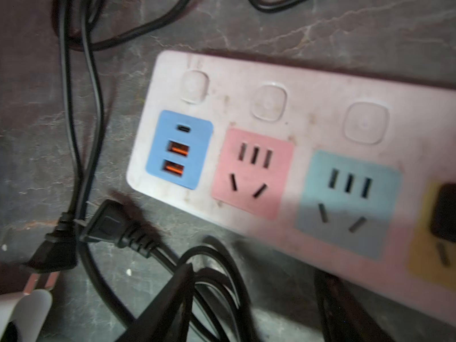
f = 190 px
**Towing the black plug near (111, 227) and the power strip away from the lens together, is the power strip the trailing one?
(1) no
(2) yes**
2

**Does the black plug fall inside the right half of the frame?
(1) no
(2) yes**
1

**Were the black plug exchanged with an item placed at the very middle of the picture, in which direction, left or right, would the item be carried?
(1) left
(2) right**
1

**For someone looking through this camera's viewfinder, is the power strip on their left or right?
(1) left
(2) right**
2

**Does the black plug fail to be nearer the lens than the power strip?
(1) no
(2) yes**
2

